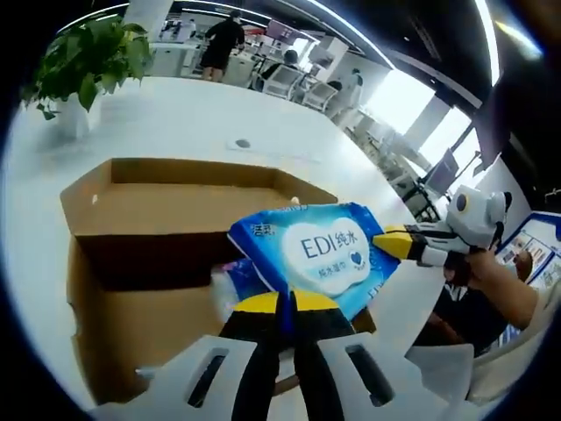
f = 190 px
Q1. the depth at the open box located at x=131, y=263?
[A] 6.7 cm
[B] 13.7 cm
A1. [B]

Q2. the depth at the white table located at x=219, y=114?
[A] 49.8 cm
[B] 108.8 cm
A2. [A]

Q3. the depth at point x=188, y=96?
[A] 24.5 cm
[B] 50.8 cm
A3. [B]

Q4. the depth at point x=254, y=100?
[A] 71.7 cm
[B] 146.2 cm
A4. [A]

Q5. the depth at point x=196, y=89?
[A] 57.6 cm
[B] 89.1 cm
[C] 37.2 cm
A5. [A]

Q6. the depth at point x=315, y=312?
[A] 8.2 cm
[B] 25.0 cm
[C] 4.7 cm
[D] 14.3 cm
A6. [A]

